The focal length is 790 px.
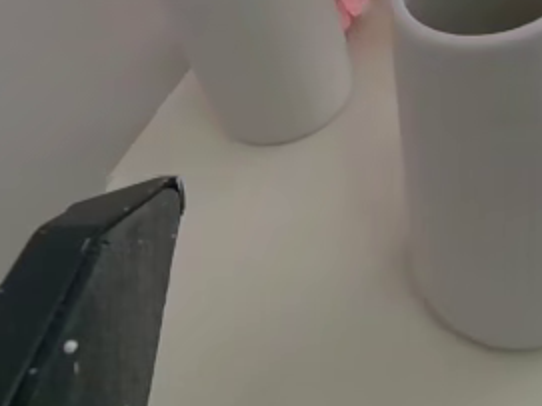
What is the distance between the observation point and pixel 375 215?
0.349 m

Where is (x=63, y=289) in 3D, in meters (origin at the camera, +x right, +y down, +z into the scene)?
(-0.018, 0.007, 0.072)

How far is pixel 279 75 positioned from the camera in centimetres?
36.8

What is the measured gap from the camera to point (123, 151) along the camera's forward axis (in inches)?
17.02

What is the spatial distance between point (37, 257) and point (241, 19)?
11.28 inches

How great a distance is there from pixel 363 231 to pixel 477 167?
0.115 metres

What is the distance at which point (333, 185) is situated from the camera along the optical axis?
1.209ft

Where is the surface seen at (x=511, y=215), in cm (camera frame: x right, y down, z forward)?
(7.6, 0.4, 24.4)

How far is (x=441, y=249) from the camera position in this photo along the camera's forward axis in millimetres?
267

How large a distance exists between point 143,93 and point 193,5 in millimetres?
115

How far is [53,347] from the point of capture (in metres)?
0.067

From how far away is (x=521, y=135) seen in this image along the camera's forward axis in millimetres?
225

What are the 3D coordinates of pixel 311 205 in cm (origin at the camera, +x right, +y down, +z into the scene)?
(1.9, 0.1, 36.5)

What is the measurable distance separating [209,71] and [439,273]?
15.8 cm

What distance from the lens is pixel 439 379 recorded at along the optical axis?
292 mm

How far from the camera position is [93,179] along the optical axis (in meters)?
0.426

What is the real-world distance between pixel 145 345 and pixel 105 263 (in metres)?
0.016
